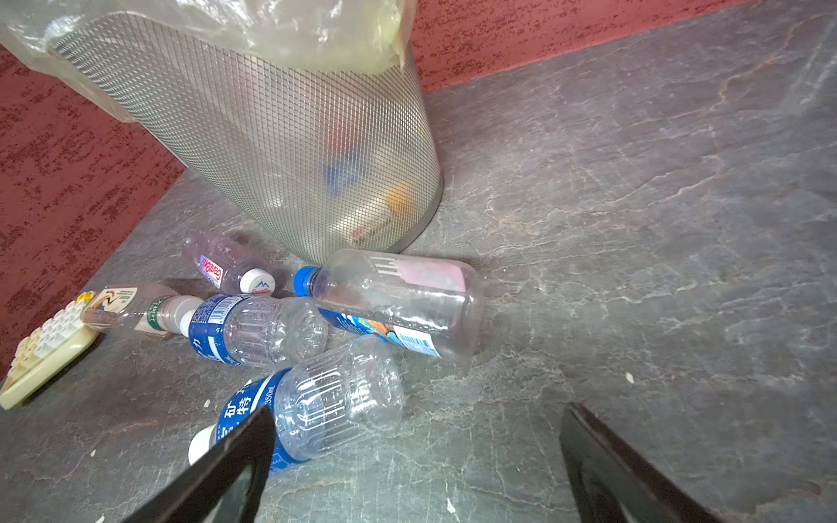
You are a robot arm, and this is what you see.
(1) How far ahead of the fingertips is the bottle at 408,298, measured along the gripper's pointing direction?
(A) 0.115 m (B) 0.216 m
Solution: A
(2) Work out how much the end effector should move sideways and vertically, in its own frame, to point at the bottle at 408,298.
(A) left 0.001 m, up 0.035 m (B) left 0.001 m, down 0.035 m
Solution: B
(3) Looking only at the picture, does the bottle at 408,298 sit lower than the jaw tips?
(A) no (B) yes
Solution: A
